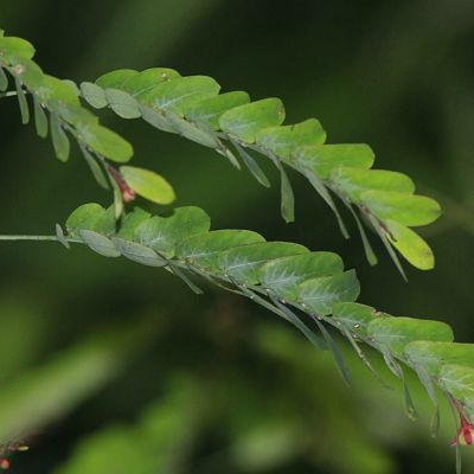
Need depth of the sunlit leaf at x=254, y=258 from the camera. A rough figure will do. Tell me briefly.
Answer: Depth: 25 centimeters.
